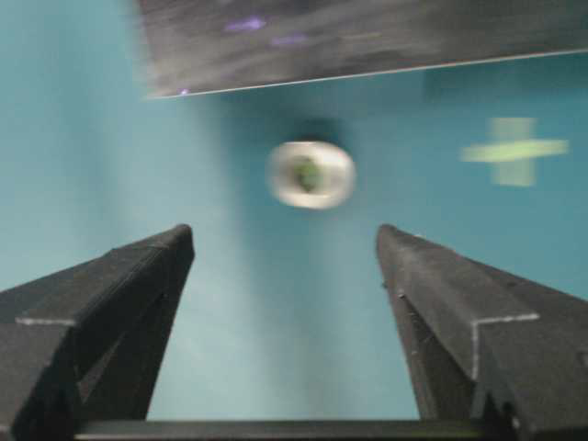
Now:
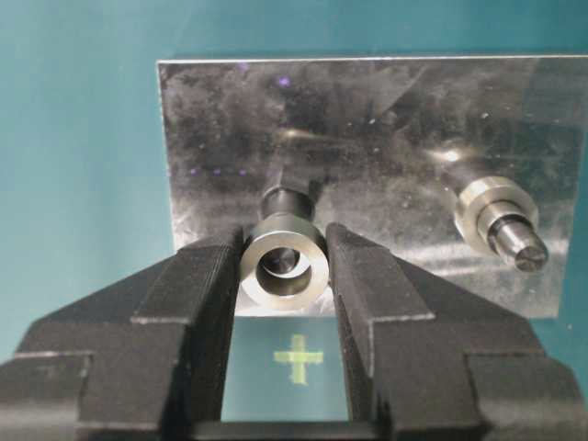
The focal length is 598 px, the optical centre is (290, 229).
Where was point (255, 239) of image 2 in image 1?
moved
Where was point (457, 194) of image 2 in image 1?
out of view
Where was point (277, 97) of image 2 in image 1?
out of view
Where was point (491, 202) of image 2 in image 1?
out of view
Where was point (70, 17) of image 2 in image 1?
out of view
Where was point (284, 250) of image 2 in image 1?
moved
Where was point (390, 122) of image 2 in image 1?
out of view
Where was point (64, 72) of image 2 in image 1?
out of view
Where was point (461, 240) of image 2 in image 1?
out of view
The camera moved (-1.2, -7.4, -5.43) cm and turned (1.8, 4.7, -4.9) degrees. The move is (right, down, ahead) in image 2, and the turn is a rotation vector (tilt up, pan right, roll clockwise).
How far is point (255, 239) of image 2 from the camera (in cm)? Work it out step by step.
In image 1: it moved, so can't triangulate
Estimated depth ≈ 15.3 cm
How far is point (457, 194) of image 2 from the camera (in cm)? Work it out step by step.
In image 1: out of view, so can't triangulate
Estimated depth ≈ 21.8 cm
